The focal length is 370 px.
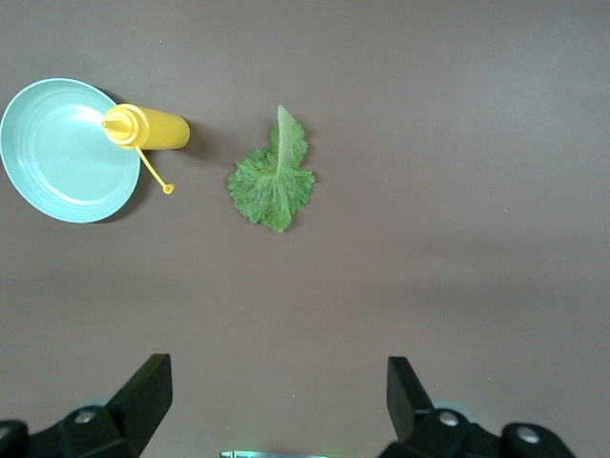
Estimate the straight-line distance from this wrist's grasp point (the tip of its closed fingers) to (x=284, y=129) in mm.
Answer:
387

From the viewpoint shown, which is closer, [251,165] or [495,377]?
[251,165]

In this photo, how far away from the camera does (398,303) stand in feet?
1.90

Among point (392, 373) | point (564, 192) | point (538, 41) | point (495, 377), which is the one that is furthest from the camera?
point (495, 377)

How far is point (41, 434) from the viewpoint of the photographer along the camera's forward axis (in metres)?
0.11

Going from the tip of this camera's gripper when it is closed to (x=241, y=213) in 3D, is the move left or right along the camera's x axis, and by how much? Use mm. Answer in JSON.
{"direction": "left", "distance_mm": 88}

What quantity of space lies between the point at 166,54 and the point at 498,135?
47.7 centimetres

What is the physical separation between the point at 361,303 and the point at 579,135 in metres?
0.39

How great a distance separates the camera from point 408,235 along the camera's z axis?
21.77 inches

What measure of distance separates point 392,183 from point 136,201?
0.38 meters

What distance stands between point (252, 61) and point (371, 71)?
164 mm

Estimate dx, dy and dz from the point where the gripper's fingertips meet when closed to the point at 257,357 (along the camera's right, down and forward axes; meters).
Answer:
(-0.071, 0.149, 0.444)

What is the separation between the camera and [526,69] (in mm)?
496

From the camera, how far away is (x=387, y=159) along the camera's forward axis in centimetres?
52.9

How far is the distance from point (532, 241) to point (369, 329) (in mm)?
281

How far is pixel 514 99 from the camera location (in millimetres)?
505

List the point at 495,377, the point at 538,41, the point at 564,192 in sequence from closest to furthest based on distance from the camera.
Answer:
1. the point at 538,41
2. the point at 564,192
3. the point at 495,377

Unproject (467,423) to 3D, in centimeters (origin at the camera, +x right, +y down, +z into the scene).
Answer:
(4.5, 5.4, 10.3)

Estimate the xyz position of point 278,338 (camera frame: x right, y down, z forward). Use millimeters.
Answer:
(-47, 174, 599)

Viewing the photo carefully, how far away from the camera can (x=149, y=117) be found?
1.326 ft

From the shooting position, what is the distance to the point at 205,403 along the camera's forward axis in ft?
2.07

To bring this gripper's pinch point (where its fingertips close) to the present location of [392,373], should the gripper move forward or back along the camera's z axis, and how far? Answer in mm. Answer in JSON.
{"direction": "back", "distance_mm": 24}

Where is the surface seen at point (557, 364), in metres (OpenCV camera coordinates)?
(0.406, 0.217, 0.595)

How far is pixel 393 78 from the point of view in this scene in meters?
0.50

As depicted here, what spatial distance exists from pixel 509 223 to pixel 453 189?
3.99 inches

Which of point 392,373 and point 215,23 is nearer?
point 392,373

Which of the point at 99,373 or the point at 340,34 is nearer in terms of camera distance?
the point at 340,34
